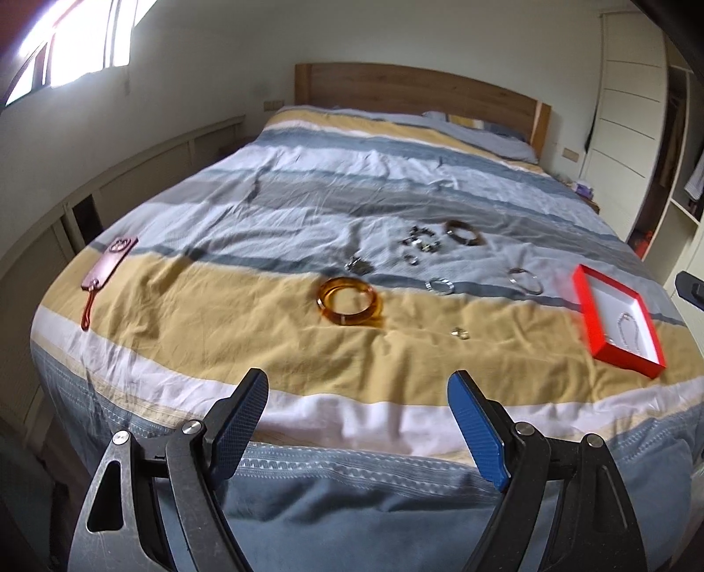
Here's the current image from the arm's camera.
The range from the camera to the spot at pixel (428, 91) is 1393 mm.
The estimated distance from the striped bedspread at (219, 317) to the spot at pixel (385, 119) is 1505 mm.
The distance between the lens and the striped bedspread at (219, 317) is 306 mm.
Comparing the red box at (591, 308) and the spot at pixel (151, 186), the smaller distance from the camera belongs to the red box at (591, 308).
